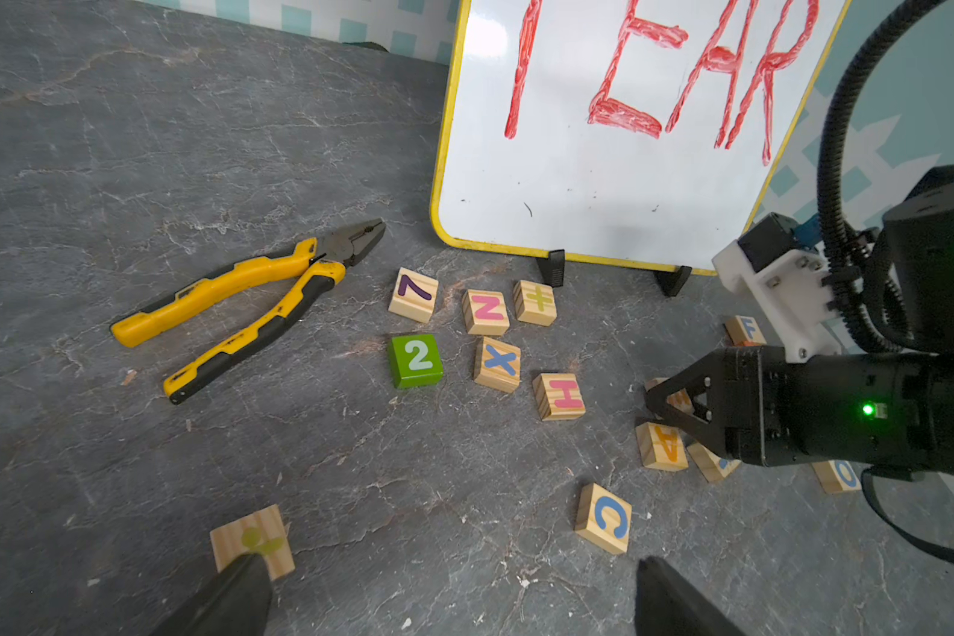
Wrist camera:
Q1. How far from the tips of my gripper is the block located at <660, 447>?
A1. 25.8 cm

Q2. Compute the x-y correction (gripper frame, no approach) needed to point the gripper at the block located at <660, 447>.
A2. 15.7 cm to the right, 10.6 cm down

